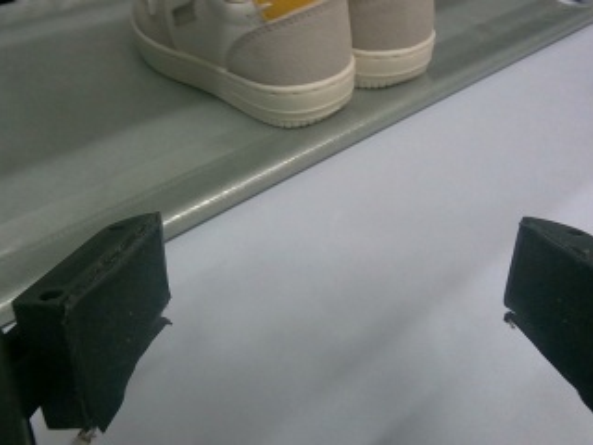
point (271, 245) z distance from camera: 0.159 metres
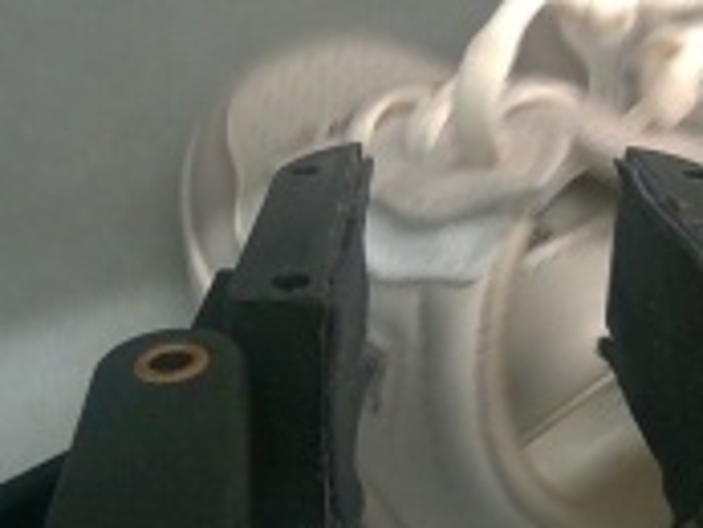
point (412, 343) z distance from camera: 0.119 metres
